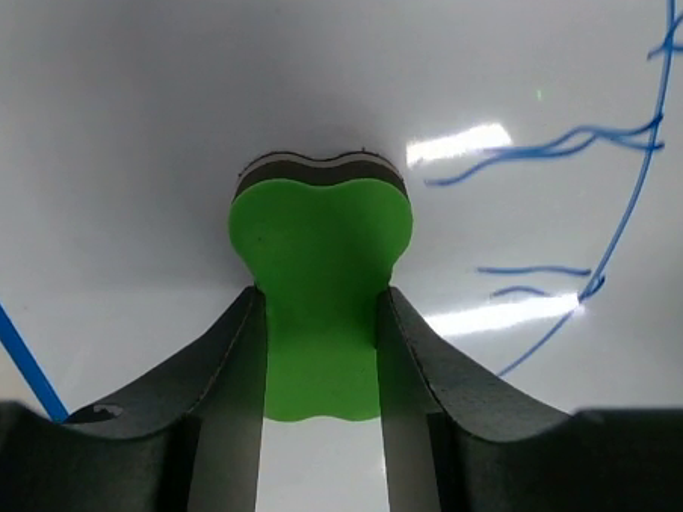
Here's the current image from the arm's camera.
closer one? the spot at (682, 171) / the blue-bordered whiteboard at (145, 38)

blue-bordered whiteboard at (145, 38)

